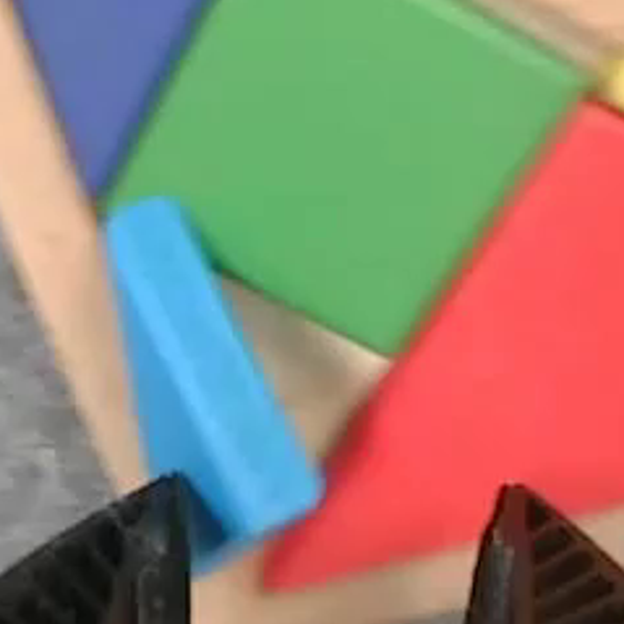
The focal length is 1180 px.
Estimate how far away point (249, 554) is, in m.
0.143
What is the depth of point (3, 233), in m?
0.131
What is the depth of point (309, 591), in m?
0.146
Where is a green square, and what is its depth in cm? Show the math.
Pixel: (343, 129)
Opposite edges: (190, 46), (489, 212)
Size in pixels = sqrt((489 - 190)^2 + (212 - 46)^2) = 342 px
Real size ≈ 3.4 cm
Distance = focal length * real size / size in pixels = 1180 * 3.4 / 342 = 11.7 cm
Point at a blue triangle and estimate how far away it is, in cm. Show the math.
Pixel: (215, 424)
Opposite edges: (115, 212), (264, 534)
Size in pixels = sqrt((264 - 115)^2 + (534 - 212)^2) = 355 px
Real size ≈ 3.4 cm
Distance = focal length * real size / size in pixels = 1180 * 3.4 / 355 = 11.3 cm
